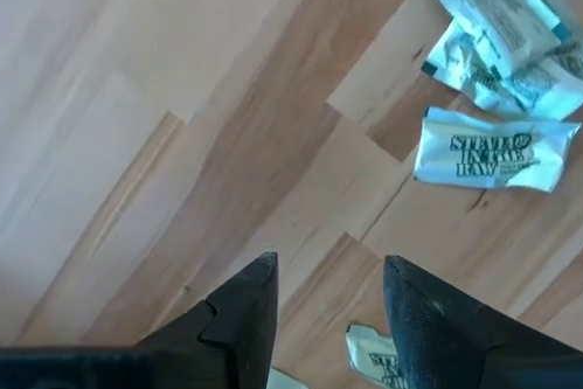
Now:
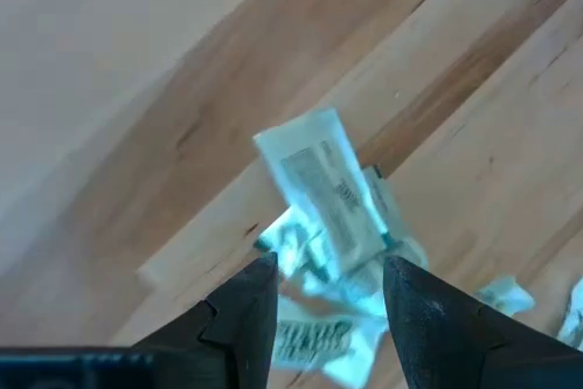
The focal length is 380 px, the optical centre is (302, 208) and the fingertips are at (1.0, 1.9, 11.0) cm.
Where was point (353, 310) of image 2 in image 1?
[531, 115]
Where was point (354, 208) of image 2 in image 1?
[517, 9]
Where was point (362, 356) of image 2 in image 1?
[550, 162]
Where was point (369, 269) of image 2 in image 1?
[545, 68]
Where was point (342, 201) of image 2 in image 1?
[503, 2]
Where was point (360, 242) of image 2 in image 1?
[529, 39]
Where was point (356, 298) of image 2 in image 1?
[535, 98]
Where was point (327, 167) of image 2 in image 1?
out of view
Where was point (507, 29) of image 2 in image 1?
out of view
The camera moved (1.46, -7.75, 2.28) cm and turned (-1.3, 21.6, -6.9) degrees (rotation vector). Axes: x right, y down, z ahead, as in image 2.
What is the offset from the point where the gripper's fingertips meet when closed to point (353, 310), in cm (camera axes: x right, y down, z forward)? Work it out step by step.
Match in image 1: (531, 115)
Lens distortion: small
Without the rotation = (531, 115) rotated by (1.3, -21.6, 6.9) degrees = (375, 136)
Shift in y = 136 - 310 = -174 px
Pixels from centre = 136 - 208 = -72 px
Depth = (focal length × move down - pixels from centre × move ahead) / shift = (380 × (-7.75) - (-72) × 2.28) / (-174) = (-2945 - (-164.16)) / (-174) = -2780.84 / (-174) = 16.0 cm
Right of the camera = (x - centre x) × depth / focal length = (353 - 302) × 16.0 / 380 = 2.1 cm
Down from the camera = (y - centre y) × depth / focal length = (310 - 208) × 16.0 / 380 = 4.3 cm
From the fingertips = (right, down, depth) - fingertips = (2.1, 4.3, 16.0) - (1.0, 1.9, 11.0) = (1.1, 2.4, 5.0) cm
If I closed now, would that point be between the fingertips? no
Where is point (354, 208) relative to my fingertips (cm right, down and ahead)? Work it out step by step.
Match in image 1: (517, 9)
Lens distortion: small
Without the rotation = (517, 9) rotated by (1.3, -21.6, 6.9) degrees = (375, 41)
Shift in y = 41 - 208 = -167 px
Pixels from centre = 41 - 208 = -167 px
Depth = (focal length × move down - pixels from centre × move ahead) / shift = (380 × (-7.75) - (-167) × 2.28) / (-167) = (-2945 - (-380.76)) / (-167) = -2564.24 / (-167) = 15.4 cm
Right of the camera = (x - centre x) × depth / focal length = (354 - 302) × 15.4 / 380 = 2.1 cm
Down from the camera = (y - centre y) × depth / focal length = (208 - 208) × 15.4 / 380 = 0.0 cm
From the fingertips = (right, down, depth) - fingertips = (2.1, 0.0, 15.4) - (1.0, 1.9, 11.0) = (1.1, -1.9, 4.4) cm
If I closed now, would that point be between the fingertips? no
